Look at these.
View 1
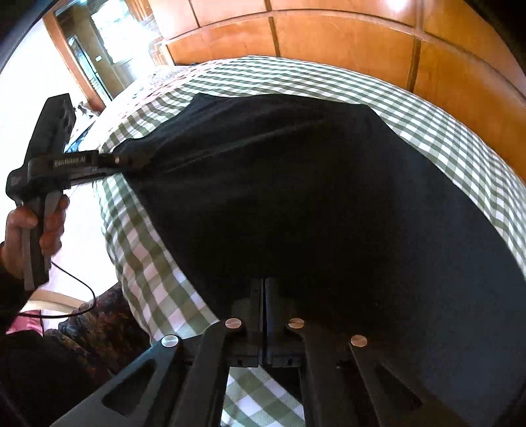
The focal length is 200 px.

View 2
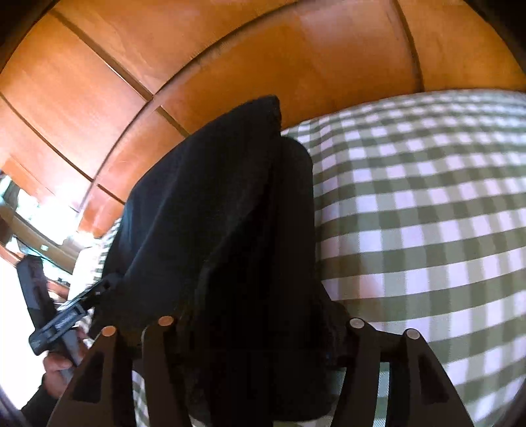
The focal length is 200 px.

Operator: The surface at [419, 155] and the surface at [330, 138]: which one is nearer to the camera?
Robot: surface at [419, 155]
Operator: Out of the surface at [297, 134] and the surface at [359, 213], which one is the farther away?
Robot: surface at [297, 134]
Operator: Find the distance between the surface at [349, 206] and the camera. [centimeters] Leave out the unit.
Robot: 15.1
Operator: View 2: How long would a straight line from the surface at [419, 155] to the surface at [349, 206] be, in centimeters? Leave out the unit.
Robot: 9.5
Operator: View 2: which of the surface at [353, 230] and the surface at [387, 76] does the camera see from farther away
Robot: surface at [387, 76]
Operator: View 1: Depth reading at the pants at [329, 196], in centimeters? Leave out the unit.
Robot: 16.3
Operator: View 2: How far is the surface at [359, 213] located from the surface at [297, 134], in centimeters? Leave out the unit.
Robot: 16.1
